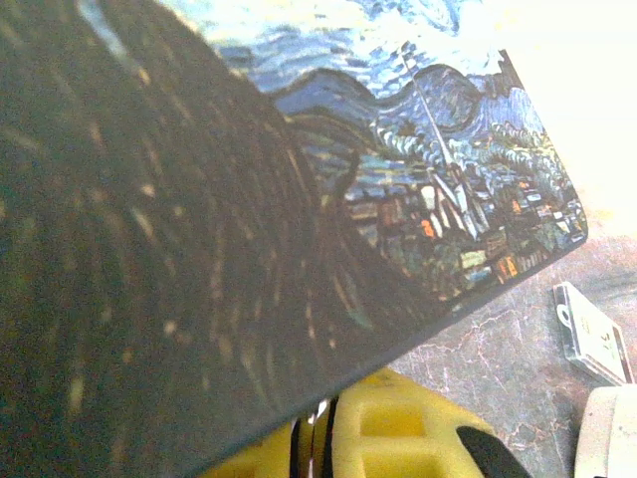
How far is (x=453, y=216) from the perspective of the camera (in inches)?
2.82

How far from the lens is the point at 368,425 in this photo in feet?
0.205

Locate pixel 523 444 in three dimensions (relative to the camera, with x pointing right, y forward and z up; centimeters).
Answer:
(10.2, 18.8, -9.9)

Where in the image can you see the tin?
(300, 199)

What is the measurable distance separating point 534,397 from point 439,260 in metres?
0.194

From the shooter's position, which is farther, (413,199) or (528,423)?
(528,423)

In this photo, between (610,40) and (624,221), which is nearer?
(610,40)

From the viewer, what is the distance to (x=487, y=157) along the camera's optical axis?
0.085m

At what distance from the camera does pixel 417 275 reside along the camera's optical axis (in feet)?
0.207

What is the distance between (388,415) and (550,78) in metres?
0.467

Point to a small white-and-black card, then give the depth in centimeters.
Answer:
[594, 336], 27.2 centimeters

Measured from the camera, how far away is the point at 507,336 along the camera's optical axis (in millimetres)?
216

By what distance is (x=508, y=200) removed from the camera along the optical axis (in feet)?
0.274

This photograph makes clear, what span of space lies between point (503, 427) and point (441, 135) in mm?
164

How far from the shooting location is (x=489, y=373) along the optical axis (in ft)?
0.627

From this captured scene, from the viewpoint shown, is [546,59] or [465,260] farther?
[546,59]

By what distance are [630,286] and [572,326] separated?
24.7 cm

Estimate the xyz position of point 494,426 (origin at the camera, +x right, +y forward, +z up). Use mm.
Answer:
(83, 179, -86)

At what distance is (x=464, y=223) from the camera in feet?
0.238
